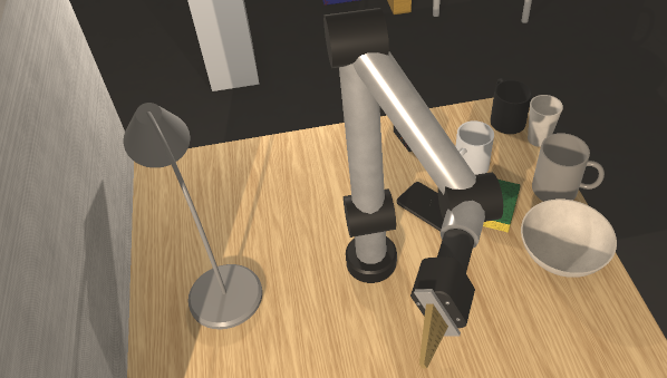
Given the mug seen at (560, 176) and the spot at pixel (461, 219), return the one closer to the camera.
the spot at pixel (461, 219)
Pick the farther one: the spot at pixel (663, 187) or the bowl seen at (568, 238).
the spot at pixel (663, 187)
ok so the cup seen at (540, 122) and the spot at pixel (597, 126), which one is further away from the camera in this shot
the spot at pixel (597, 126)
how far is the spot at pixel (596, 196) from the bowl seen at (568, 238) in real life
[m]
about 0.97 m
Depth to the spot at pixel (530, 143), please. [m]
about 1.33 m
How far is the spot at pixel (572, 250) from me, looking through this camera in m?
about 1.14 m
